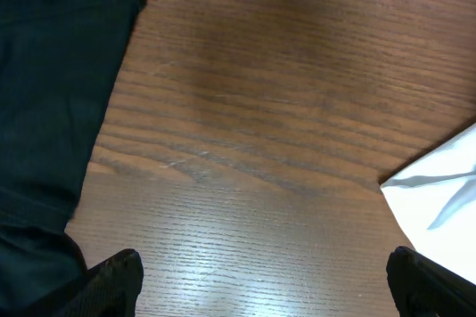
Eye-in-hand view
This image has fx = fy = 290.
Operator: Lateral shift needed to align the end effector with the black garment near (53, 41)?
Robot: 151 millimetres left.
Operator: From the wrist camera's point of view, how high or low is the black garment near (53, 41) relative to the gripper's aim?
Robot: 59 millimetres up.
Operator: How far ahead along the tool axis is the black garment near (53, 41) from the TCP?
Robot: Around 149 millimetres.
